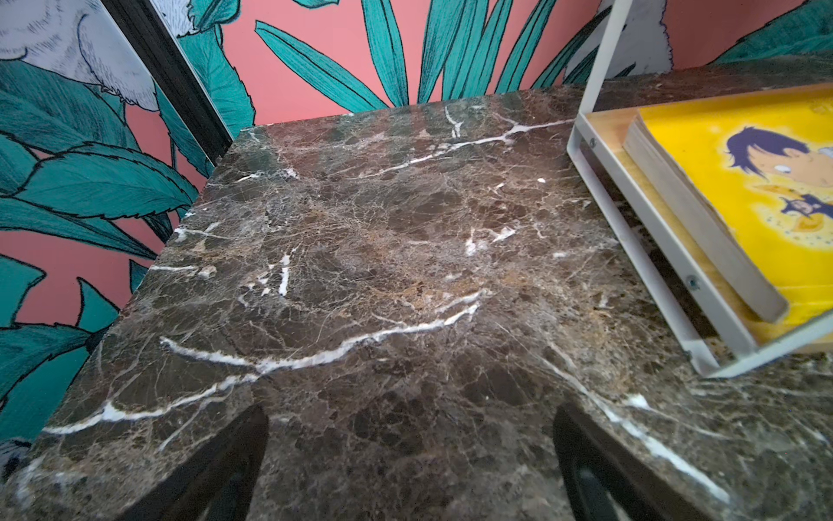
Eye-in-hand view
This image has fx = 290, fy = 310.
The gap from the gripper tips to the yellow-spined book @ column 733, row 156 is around 23.1 cm.
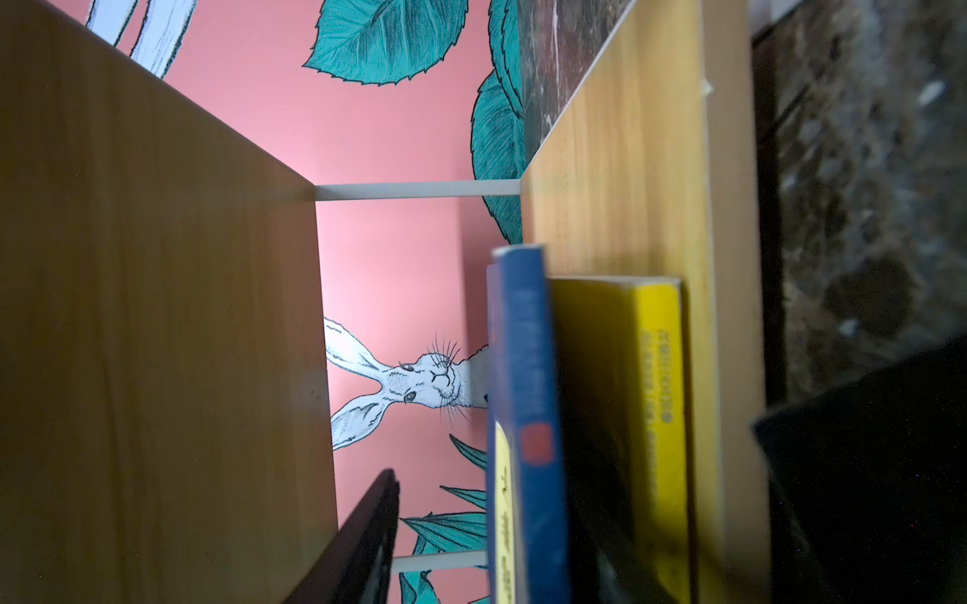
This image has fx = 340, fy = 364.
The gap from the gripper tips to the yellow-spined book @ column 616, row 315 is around 5.8 cm.
